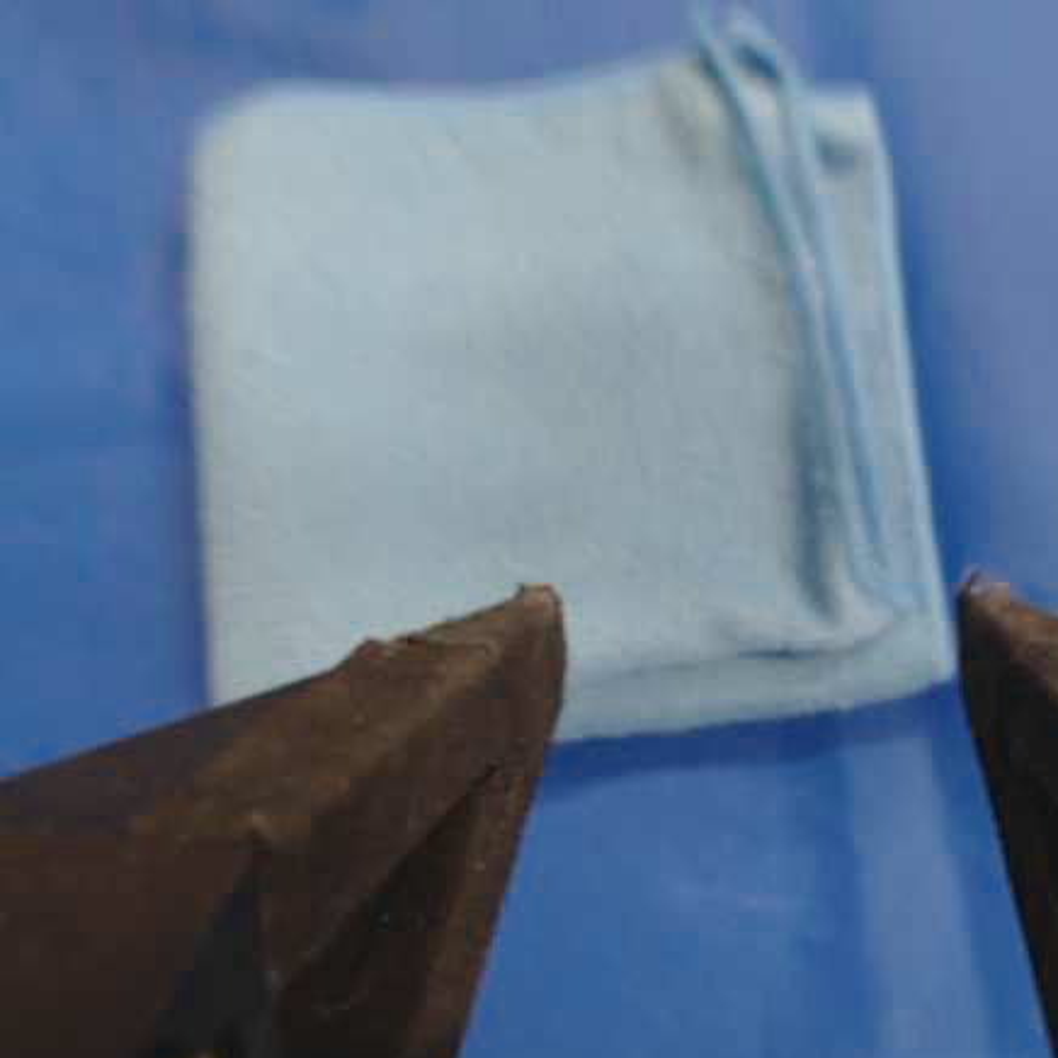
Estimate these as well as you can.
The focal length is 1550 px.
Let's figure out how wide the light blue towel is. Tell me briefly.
The light blue towel: about 0.138 metres.
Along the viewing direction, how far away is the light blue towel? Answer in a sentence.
It's roughly 0.301 metres from the lens.
